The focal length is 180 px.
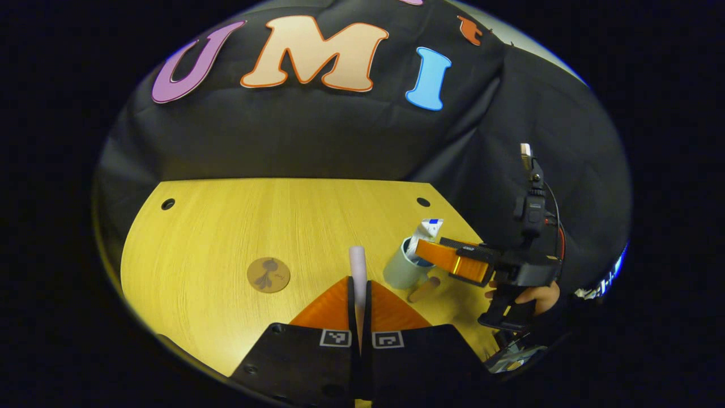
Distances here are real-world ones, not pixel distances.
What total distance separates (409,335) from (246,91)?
0.56 meters

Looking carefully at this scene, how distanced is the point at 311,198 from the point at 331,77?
1.321 feet

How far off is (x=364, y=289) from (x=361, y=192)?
19.76 inches

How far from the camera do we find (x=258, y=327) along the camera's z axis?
0.20 m

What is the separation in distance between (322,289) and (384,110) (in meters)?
0.57

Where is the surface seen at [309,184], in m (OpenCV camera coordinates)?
(-0.177, -0.086, 0.578)

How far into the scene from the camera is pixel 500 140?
0.55 m

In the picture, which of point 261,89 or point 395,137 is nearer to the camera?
point 261,89

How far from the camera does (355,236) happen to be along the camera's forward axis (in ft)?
1.45

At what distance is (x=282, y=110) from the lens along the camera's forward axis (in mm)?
386

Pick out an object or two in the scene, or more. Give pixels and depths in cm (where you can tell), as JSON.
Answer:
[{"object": "round brown coaster", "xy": [268, 274], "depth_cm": 29.2}, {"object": "pale blue cup", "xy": [401, 269], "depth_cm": 30.1}, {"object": "yellow wooden table", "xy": [227, 226], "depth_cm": 34.5}, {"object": "white toothpaste tube", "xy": [428, 229]}, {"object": "pale pink toothbrush", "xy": [358, 262], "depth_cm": 14.3}]

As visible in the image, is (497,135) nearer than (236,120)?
No

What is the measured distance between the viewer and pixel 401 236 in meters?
0.48

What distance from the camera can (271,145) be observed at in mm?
454

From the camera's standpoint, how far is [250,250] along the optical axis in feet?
1.05

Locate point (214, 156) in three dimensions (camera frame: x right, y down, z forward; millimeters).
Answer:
(-444, -175, 388)

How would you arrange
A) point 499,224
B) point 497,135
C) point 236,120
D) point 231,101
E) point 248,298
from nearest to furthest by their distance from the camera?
point 248,298
point 231,101
point 236,120
point 497,135
point 499,224

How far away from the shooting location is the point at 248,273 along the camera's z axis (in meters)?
0.28
